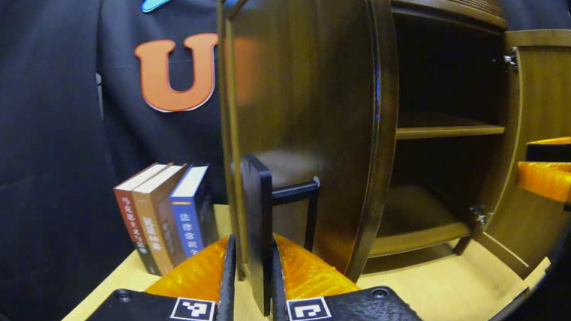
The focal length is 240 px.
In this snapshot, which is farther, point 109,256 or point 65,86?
point 109,256

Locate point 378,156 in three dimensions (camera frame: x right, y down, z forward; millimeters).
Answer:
(44, -1, 107)

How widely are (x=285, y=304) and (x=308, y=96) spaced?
0.413ft

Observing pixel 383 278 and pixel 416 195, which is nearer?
pixel 383 278

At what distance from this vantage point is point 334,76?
11.7 cm

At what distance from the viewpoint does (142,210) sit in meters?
0.34

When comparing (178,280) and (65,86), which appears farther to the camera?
(65,86)

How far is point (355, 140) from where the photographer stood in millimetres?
115

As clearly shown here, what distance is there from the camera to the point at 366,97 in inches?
4.00

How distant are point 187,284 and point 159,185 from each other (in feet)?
1.05

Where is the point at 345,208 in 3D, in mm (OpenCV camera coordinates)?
(34, 31, 130)

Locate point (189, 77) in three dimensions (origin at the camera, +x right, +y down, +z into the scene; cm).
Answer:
(-29.5, -28.8, 65.7)

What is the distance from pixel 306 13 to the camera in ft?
0.39

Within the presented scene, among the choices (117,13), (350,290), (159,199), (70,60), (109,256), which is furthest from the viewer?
(109,256)

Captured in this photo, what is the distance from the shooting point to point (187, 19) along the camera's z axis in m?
0.59

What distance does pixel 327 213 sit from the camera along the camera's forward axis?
5.71 inches

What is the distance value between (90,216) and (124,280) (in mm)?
368

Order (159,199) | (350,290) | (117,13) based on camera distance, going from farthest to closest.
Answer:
(117,13), (159,199), (350,290)

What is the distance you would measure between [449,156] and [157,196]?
70.1 centimetres

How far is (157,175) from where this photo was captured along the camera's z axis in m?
0.41

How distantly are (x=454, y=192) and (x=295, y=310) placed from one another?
0.64 metres

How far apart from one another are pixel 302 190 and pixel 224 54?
233mm

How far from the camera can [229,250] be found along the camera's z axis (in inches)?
5.02
